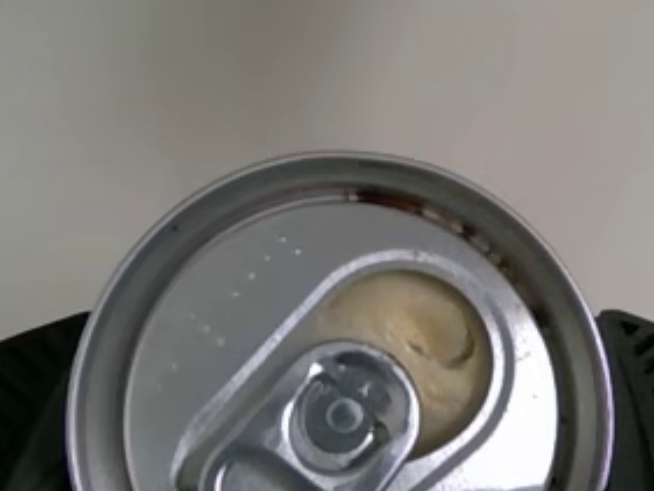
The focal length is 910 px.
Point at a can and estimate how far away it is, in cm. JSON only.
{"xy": [338, 399], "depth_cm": 9.8}
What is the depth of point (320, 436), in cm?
9.7
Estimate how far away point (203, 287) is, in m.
0.102
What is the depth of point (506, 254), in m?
0.106
